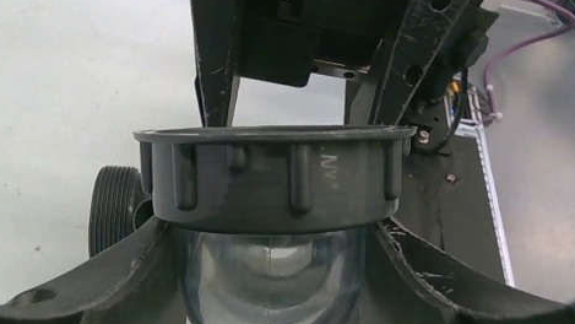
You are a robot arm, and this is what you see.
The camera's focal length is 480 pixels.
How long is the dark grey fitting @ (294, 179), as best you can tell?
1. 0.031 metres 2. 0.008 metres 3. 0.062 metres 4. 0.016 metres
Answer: 3.
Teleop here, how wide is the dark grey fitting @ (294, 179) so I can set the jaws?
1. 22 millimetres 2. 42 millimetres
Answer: 1.
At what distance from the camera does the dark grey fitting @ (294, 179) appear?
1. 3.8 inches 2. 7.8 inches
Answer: 1.
